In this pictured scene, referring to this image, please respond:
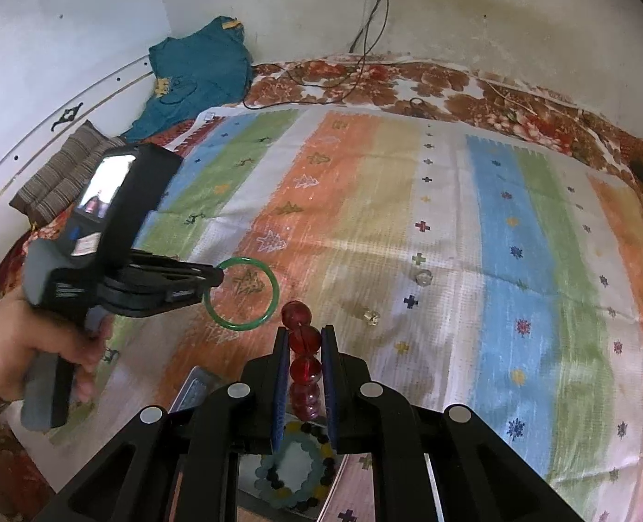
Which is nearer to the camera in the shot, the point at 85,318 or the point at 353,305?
the point at 85,318

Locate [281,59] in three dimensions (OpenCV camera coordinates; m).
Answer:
(-0.138, -0.746, 0.857)

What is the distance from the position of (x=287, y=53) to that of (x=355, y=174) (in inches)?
29.84

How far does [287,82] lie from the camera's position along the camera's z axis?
0.766 metres

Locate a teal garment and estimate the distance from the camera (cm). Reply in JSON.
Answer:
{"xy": [199, 72], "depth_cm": 75.0}

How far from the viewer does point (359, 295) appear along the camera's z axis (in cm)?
31.4

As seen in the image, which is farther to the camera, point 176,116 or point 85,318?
point 176,116

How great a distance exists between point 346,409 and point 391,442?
0.019 m

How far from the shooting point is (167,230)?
1.365ft

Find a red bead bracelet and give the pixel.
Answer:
(303, 369)

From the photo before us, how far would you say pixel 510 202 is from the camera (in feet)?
1.271

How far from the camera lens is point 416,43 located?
0.667m

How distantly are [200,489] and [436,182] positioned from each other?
18.57 inches

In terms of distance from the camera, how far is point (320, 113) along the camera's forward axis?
61.5 cm

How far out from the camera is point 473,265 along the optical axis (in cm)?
31.9

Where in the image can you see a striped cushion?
[62,171]

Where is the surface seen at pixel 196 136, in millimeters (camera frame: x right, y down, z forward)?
(-323, -328, 644)

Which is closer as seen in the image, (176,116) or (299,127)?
(299,127)

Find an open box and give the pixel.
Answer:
(310, 517)

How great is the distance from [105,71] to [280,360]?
3.995ft

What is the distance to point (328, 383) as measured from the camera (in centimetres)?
8.7
